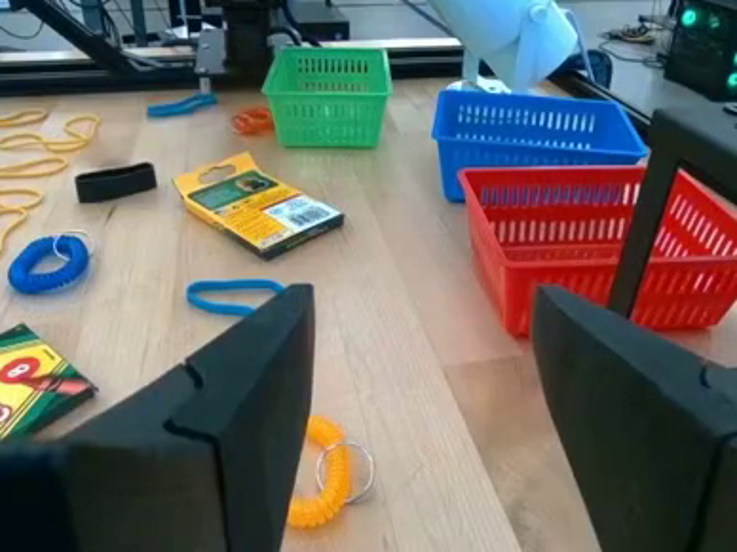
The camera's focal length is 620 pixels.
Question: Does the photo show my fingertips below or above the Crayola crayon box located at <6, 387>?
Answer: Above

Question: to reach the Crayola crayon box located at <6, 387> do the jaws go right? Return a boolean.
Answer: False

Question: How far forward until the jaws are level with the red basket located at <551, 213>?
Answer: 29.2 centimetres

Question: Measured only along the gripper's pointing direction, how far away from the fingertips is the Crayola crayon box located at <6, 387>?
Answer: 14.5 centimetres

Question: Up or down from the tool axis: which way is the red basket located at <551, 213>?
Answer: Down

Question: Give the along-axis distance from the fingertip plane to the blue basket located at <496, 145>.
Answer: 36.8 centimetres

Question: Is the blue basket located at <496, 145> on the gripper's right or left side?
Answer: Right

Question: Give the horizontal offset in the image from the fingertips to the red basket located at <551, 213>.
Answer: Right: 10.9 centimetres

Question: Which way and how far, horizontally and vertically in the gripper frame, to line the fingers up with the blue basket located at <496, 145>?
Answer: Right: 8.4 centimetres and down: 6.8 centimetres

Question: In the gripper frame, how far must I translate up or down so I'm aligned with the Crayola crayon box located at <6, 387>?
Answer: Down: 12.7 centimetres

